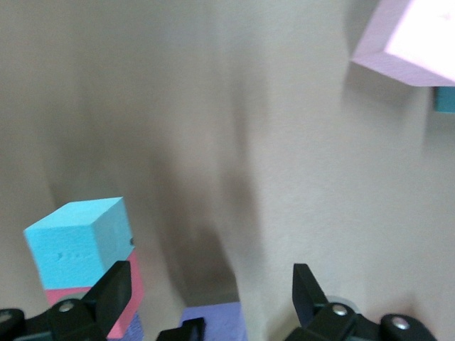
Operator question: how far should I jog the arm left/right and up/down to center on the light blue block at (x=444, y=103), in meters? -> right by 0.191, up by 0.115
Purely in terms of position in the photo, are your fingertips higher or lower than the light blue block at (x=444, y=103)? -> lower
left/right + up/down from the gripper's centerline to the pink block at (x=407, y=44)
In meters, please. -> right by 0.123, up by 0.143
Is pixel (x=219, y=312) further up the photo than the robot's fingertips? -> no
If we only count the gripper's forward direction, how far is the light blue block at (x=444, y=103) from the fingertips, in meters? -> 0.076
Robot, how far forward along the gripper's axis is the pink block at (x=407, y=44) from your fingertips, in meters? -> 0.022
